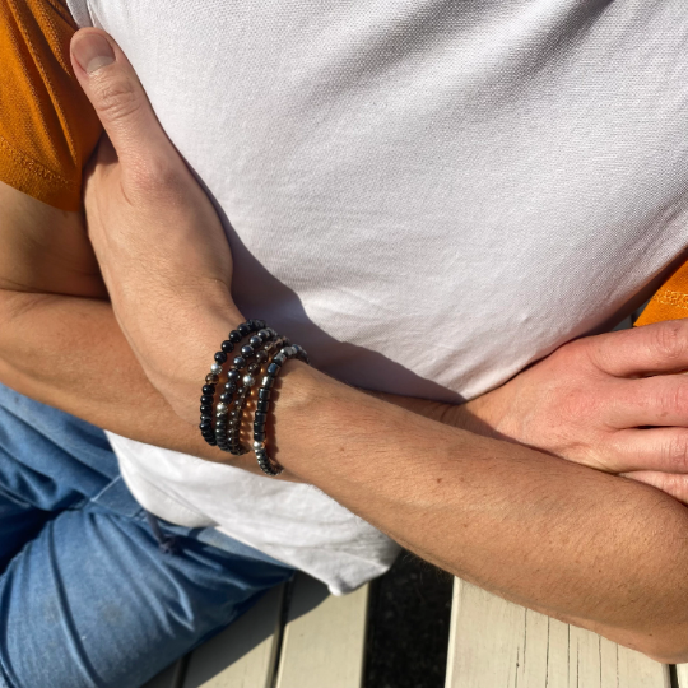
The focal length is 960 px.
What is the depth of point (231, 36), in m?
0.424
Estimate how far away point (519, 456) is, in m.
0.455
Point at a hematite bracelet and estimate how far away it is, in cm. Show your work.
Location: (265, 404)
Edges: (260, 468), (284, 347)
Size in pixels = √((284 − 260)² + (468 − 347)²) = 123 px
Actual size ≈ 5.9 cm
Distance = focal length × actual size ÷ size in pixels = 960 × 5.9 ÷ 123 = 46.0 cm
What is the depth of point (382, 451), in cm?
44.7
